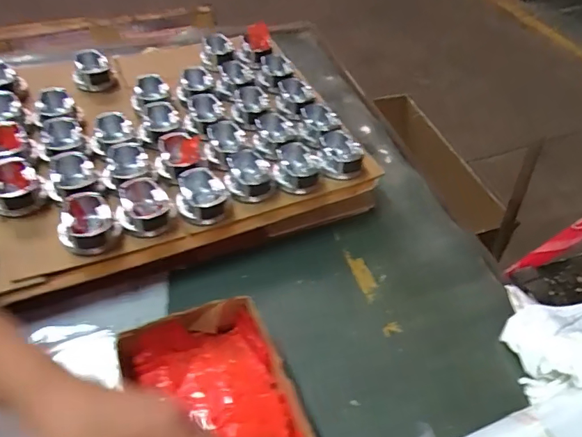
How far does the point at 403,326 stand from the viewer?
2.025 feet

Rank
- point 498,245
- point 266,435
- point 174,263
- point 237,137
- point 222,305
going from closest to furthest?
1. point 266,435
2. point 222,305
3. point 174,263
4. point 237,137
5. point 498,245

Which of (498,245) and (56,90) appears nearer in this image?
(56,90)

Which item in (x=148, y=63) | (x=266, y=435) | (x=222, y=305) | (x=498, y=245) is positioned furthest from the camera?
(x=498, y=245)

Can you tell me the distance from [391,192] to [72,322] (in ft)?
1.68

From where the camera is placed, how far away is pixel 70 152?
2.095 feet

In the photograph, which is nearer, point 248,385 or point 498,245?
point 248,385

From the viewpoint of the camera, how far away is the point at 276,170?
0.67 meters

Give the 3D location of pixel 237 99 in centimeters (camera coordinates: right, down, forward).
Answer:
(-9.1, -20.2, 78.2)

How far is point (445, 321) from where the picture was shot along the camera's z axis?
61.6 cm

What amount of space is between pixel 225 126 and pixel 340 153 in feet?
0.60

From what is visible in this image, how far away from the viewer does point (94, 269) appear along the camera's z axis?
57.3 centimetres

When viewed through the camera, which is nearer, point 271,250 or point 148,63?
point 271,250

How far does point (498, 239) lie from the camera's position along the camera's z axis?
1.07 metres

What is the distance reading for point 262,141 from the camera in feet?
2.30

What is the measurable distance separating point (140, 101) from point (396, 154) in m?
0.46

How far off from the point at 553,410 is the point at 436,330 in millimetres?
155

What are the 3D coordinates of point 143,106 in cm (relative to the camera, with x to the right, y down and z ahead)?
(-23.6, -17.8, 73.2)

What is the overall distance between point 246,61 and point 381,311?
20.69 inches

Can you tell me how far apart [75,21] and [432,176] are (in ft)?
5.61

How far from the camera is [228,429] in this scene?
45.9cm

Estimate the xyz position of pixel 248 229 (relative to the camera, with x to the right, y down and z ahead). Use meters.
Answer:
(-0.059, 0.015, 0.636)

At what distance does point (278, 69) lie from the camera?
0.83 metres
